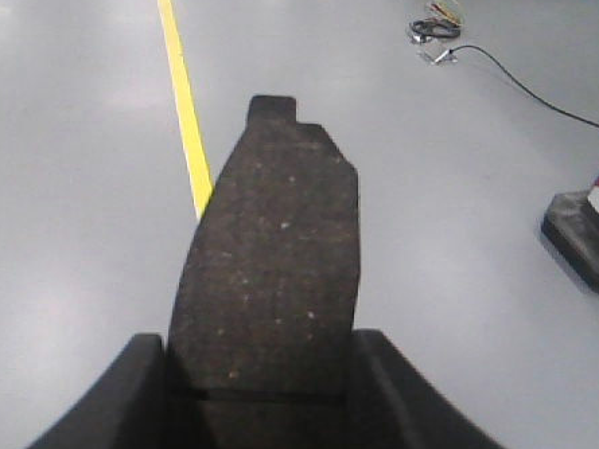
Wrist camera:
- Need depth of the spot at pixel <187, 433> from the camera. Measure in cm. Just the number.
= 11.7
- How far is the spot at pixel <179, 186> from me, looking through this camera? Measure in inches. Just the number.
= 70.0
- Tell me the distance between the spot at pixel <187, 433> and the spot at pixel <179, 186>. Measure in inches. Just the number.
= 66.7
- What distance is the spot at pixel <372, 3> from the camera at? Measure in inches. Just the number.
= 111.9
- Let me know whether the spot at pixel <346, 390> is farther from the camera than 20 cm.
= No.
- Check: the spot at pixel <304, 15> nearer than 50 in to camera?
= No.
